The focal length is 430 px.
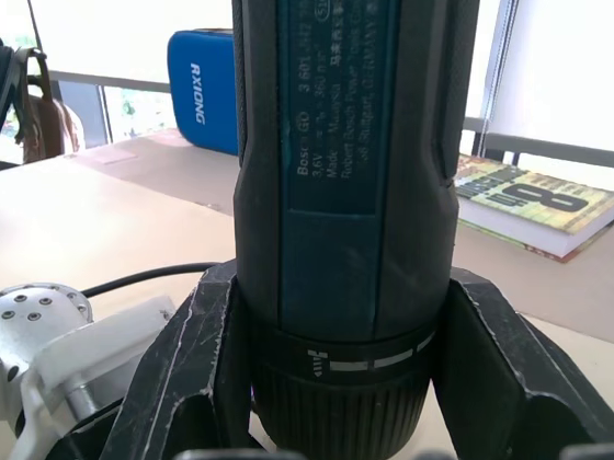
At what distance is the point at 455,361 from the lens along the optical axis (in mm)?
75

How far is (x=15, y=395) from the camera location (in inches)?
6.21

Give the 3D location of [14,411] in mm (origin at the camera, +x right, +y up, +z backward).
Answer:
(-110, -68, -161)

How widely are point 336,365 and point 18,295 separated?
0.209 metres

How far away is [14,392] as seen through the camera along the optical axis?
159 mm

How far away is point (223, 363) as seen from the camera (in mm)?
61

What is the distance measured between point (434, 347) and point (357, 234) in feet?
0.104

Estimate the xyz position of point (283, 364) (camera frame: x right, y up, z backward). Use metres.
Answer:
(-0.004, -0.023, -0.075)

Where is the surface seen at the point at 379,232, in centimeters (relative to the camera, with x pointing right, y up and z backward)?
(1.1, 0.0, -6.3)

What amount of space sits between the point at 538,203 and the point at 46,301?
473 millimetres

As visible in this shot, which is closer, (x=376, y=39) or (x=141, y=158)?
(x=376, y=39)

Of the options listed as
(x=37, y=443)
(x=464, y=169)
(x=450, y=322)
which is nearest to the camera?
(x=450, y=322)

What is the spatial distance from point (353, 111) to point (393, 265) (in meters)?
0.023

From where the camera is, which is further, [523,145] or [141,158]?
[523,145]

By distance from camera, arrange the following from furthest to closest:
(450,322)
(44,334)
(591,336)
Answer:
(591,336), (44,334), (450,322)

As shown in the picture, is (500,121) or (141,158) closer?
(141,158)

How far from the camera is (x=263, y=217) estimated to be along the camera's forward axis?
66mm

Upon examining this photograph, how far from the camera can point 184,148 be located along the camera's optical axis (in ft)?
2.428

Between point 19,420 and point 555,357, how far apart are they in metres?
0.177

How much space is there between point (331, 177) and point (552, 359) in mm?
41

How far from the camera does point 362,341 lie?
69 mm

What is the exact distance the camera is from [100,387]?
0.140 m

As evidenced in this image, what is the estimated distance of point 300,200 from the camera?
64mm
